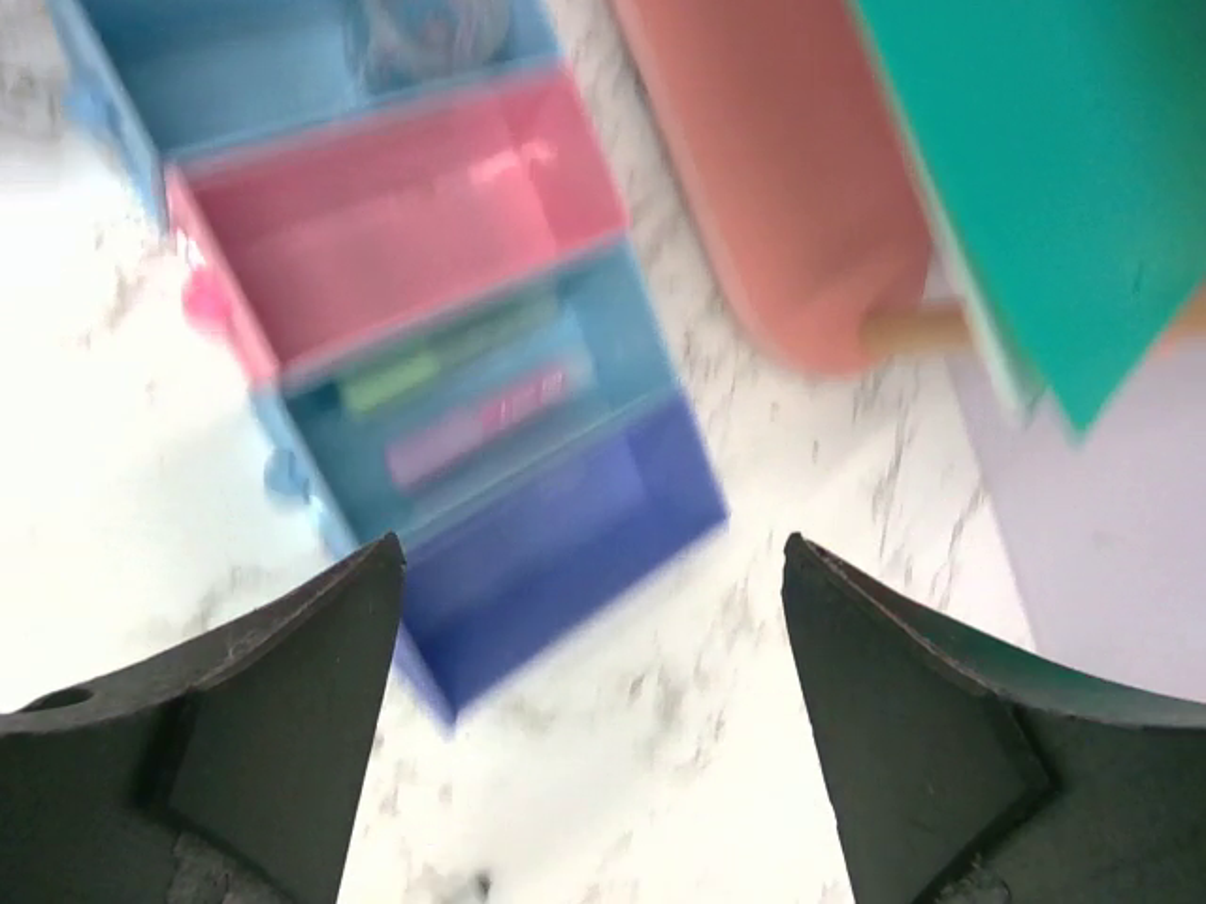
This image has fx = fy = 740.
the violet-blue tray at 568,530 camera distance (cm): 39.7
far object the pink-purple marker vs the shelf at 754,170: shelf
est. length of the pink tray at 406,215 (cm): 17.6
